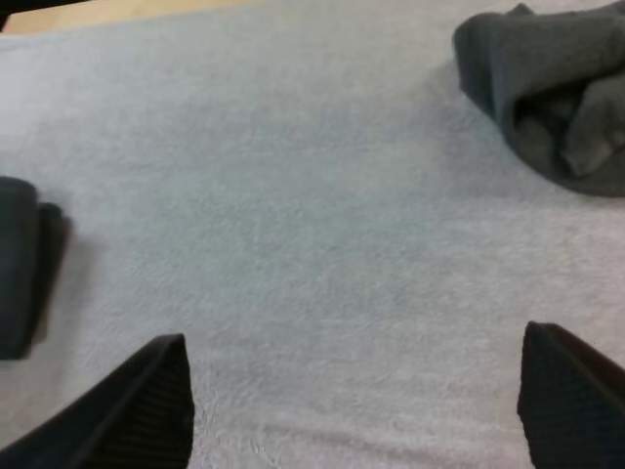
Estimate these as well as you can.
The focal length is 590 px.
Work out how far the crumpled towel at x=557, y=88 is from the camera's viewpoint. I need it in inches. That's 16.8in.
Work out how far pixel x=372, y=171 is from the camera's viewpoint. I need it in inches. That's 19.9in.
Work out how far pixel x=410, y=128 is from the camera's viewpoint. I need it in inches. That's 20.1in.
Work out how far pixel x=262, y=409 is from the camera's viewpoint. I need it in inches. That's 17.3in.
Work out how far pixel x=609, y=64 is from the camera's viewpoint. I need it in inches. That's 16.4in.
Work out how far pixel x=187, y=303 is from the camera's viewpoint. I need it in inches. That's 19.9in.
